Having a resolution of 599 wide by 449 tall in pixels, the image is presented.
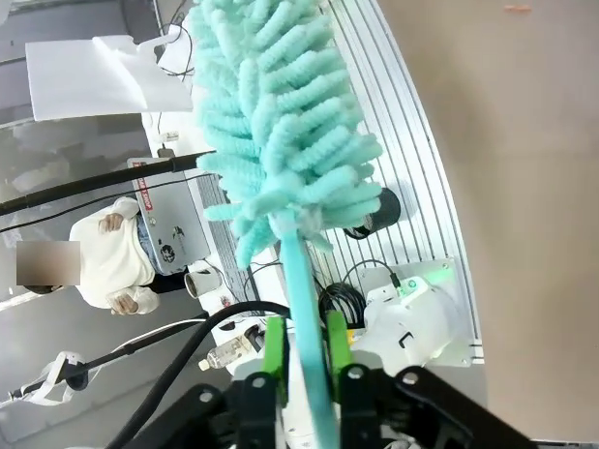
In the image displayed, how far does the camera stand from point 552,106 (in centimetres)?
30.7

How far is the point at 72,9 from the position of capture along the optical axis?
2.414 metres

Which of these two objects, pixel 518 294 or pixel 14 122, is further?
pixel 14 122

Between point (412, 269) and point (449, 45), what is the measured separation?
0.433 m

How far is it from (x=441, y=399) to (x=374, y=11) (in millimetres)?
693

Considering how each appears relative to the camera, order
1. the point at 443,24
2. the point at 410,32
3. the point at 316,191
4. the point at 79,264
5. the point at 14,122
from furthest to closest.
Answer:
the point at 14,122 → the point at 79,264 → the point at 410,32 → the point at 443,24 → the point at 316,191

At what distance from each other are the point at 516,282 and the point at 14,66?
3.401m

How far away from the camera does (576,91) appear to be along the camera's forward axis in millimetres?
278

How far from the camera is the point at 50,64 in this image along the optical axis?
0.680 m

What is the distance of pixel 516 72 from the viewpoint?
1.072 feet

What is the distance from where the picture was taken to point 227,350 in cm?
107.4

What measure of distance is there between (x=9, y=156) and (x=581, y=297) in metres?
3.005

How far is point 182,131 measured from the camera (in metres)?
1.018

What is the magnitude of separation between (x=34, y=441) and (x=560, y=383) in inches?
112.92

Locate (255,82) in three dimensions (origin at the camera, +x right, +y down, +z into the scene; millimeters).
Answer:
(-17, -56, 129)

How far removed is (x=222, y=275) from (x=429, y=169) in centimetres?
72.2

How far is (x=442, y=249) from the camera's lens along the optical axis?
24.36 inches

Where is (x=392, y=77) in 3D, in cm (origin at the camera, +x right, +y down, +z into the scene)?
(17.6, -27.8, 60.5)

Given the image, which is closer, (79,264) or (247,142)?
(247,142)

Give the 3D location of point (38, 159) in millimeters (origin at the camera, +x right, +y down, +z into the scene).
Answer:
(-1953, -501, 2063)

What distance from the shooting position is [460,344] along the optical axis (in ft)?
2.025

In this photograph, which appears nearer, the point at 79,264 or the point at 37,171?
the point at 79,264

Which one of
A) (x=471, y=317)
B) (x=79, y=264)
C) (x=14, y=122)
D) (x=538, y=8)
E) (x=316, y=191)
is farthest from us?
(x=14, y=122)
